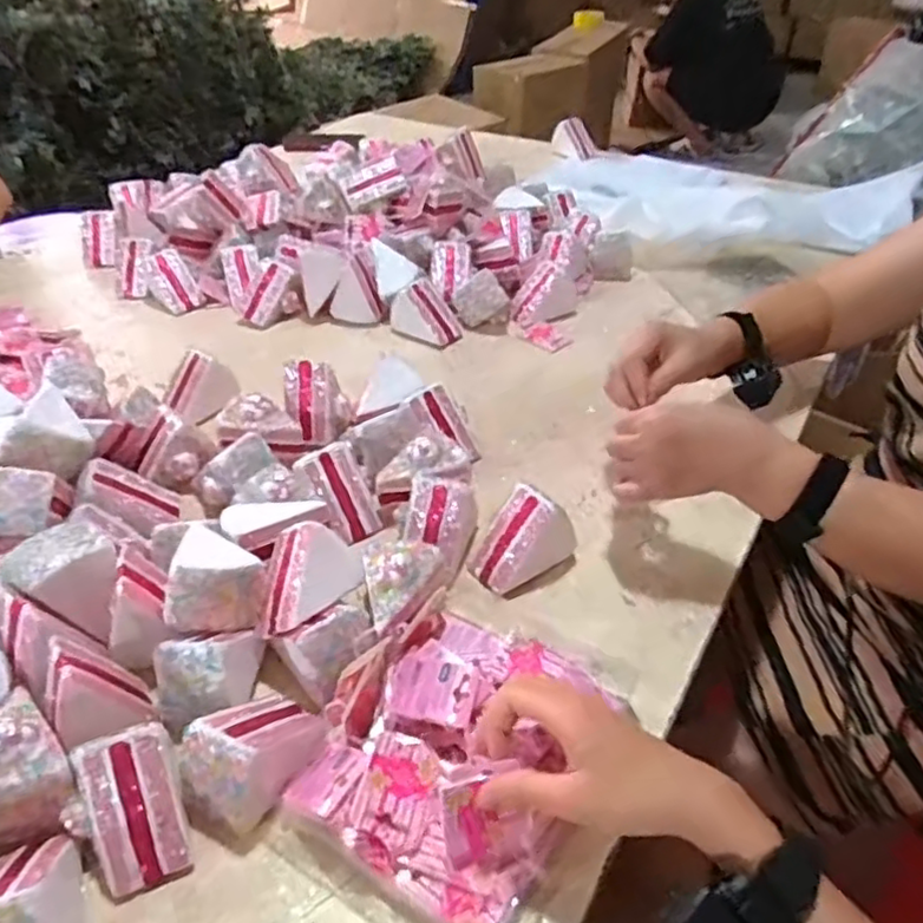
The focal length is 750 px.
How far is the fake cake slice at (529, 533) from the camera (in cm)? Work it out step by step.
Edges: (556, 503), (495, 593)
Real size ≈ 9.1 cm
Apparent size = √((556 − 495)² + (593 − 503)²) = 109 px
Depth = focal length × real size ÷ apparent size = 750 × 9.1 ÷ 109 = 62.6 cm
